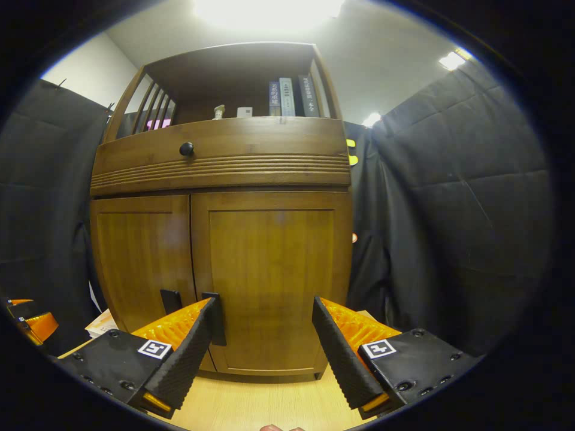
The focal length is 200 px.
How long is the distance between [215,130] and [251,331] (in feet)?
1.416

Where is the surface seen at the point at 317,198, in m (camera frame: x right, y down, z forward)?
(0.048, -0.031, 0.307)

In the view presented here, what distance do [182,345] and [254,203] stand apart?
0.252 m

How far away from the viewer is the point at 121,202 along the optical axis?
27.0 cm

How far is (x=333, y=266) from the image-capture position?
0.311 meters

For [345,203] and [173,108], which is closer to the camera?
[345,203]

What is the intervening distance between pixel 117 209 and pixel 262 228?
0.969 feet

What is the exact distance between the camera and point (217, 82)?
0.530 metres

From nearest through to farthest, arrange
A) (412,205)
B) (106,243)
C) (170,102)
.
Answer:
(106,243), (170,102), (412,205)

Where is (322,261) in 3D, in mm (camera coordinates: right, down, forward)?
(60, 87, 309)

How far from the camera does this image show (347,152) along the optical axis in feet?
1.043

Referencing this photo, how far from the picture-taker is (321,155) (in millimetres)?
312

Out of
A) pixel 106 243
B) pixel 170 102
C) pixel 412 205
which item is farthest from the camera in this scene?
pixel 412 205

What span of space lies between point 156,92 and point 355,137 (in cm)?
125.3

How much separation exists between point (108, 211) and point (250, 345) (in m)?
0.432

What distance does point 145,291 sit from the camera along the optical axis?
274 millimetres

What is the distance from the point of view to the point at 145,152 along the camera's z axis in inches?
11.05

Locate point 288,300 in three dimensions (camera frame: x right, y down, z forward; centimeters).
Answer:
(0.5, 16.7, 30.5)

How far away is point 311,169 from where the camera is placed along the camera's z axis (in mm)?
307

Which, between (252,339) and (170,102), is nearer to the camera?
(252,339)

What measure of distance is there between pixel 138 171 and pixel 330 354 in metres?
0.412

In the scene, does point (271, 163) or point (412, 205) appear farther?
point (412, 205)

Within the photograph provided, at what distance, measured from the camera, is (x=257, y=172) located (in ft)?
0.979
